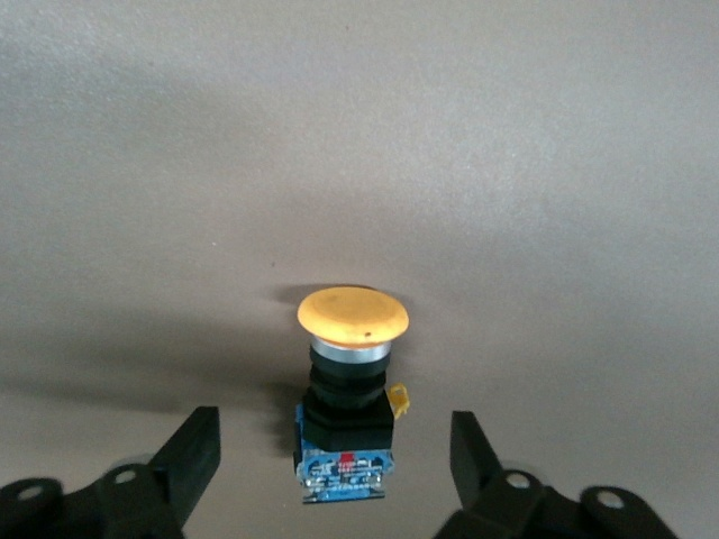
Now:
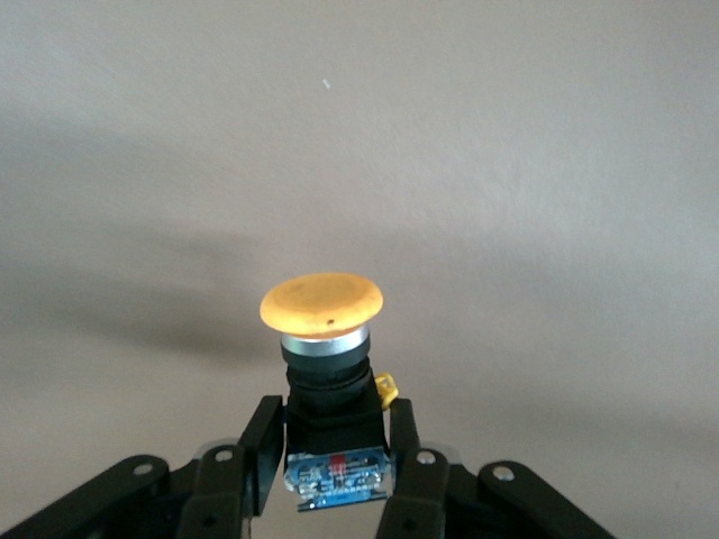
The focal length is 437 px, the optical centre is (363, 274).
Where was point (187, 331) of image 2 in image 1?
[170, 376]
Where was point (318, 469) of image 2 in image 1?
moved
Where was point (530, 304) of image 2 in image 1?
[667, 342]
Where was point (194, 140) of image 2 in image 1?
[184, 74]
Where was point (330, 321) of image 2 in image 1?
moved
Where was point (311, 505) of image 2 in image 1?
moved
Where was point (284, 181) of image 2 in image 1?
[329, 148]
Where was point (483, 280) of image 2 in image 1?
[608, 306]
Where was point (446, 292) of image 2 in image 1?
[555, 323]
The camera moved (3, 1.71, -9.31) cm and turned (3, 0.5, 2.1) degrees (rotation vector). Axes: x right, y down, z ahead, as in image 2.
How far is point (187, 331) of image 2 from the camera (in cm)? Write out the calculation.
Same point in image 1: (170, 376)
Lens distortion: small
Without the rotation = (170, 376) rotated by (-3, -0.5, -2.1) degrees = (167, 408)
Parallax in y = 408 - 331 = 77 px
Pixels from centre = 408 - 274 = 134 px
Depth = (focal length * move down - pixels from centre * move ahead) / parallax = (437 * 1.71 - 134 * (-9.31)) / 77 = (747.27 - (-1247.54)) / 77 = 1994.81 / 77 = 25.9 cm
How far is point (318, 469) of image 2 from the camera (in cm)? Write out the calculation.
Same point in image 1: it moved, so can't triangulate
Depth by eye ≈ 14.3 cm
